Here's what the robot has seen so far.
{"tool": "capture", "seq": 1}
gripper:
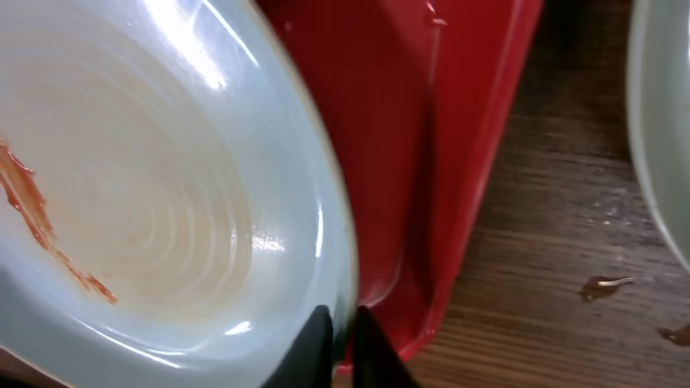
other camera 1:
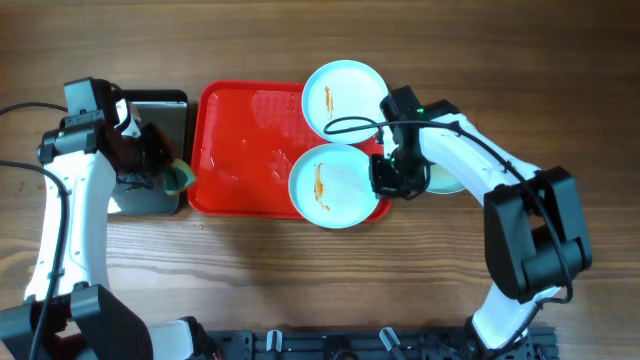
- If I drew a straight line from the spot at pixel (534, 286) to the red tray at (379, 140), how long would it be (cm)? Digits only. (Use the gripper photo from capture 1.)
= 6.6
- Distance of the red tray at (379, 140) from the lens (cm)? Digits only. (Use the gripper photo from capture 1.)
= 9.2
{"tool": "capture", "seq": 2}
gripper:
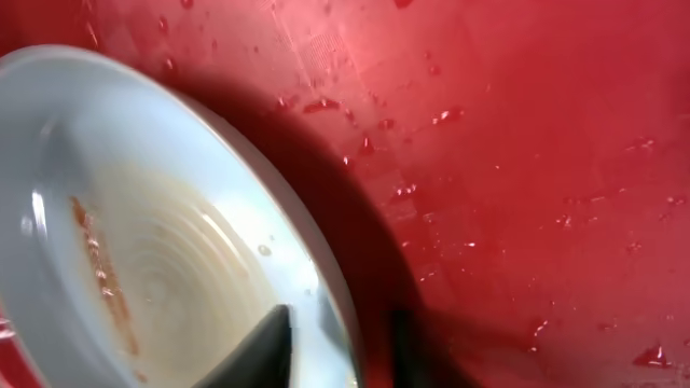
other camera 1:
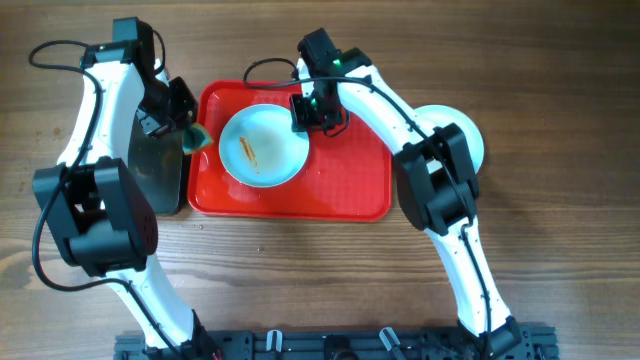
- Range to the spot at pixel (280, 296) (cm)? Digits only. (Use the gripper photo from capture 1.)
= 11.7
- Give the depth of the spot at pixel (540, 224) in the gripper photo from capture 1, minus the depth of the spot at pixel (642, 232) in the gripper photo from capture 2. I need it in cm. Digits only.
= 2.4
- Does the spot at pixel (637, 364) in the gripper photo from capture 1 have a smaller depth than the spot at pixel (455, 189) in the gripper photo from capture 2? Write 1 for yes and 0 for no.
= 0
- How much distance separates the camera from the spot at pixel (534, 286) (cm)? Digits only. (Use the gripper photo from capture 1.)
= 10.6
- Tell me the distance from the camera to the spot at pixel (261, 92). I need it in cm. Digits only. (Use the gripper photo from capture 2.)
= 9.5
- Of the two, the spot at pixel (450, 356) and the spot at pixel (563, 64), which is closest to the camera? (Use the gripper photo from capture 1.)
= spot at pixel (563, 64)
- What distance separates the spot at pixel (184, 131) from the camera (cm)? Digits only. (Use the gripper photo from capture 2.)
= 9.8
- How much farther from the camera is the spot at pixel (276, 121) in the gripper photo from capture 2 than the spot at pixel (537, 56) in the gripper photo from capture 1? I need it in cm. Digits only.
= 2.3
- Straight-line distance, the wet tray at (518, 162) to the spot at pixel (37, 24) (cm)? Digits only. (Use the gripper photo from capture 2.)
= 16.3
